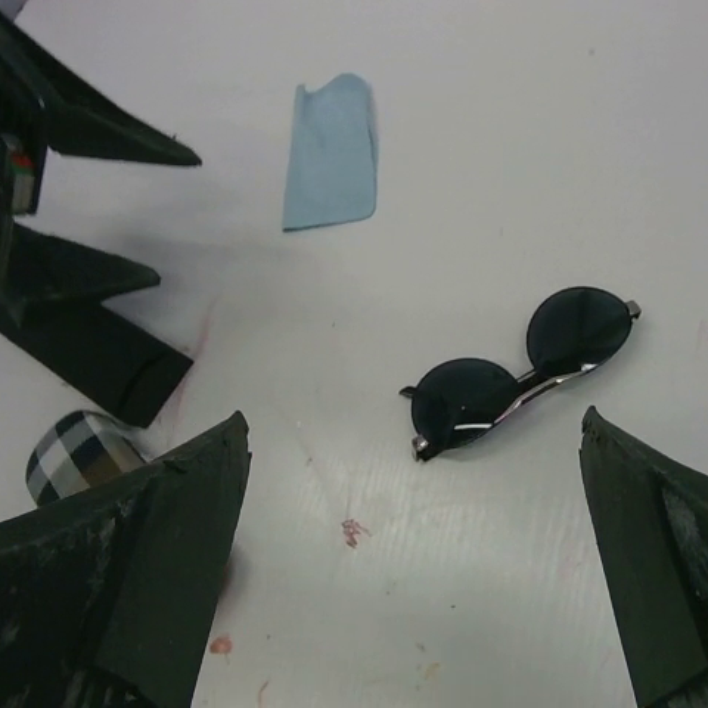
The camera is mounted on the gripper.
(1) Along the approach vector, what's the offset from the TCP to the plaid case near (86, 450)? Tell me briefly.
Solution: 9.4 centimetres or so.
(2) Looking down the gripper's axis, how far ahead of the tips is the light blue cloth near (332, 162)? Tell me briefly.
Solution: The light blue cloth near (332, 162) is 30.5 centimetres ahead.
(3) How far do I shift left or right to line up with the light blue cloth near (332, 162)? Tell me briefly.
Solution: Best guess: 6.8 centimetres to the left.
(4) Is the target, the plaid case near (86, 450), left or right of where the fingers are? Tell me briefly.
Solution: Going by the photo, left.
